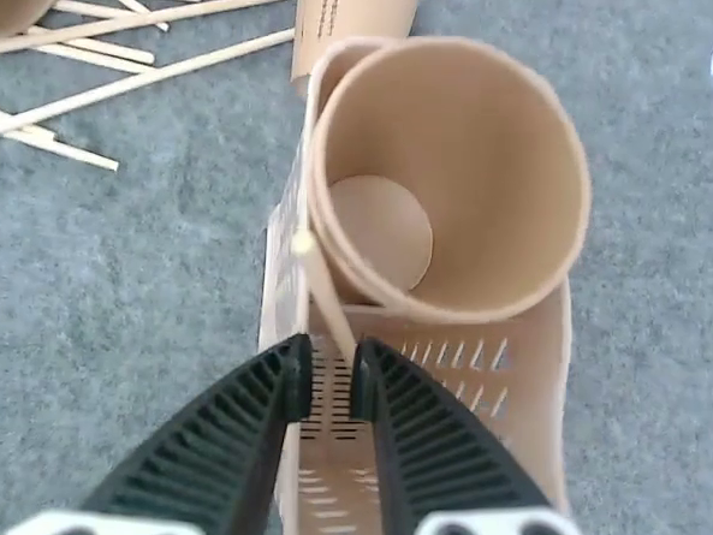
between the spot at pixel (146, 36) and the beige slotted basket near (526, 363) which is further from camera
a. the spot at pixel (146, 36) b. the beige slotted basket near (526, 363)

a. the spot at pixel (146, 36)

